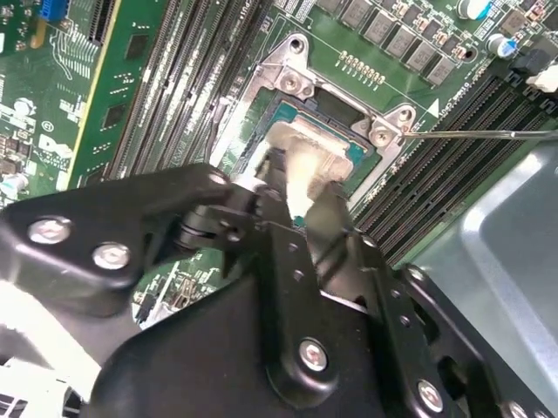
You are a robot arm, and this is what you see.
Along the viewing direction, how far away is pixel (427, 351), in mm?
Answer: I'd estimate 79 mm.
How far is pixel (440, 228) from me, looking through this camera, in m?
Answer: Approximately 0.186 m.
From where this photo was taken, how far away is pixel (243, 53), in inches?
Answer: Roughly 5.5 in.
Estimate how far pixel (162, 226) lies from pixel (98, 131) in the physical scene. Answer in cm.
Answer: Just about 7.0 cm.
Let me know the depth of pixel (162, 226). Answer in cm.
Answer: The camera is 8.9 cm from pixel (162, 226).
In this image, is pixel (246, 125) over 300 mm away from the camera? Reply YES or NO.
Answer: NO
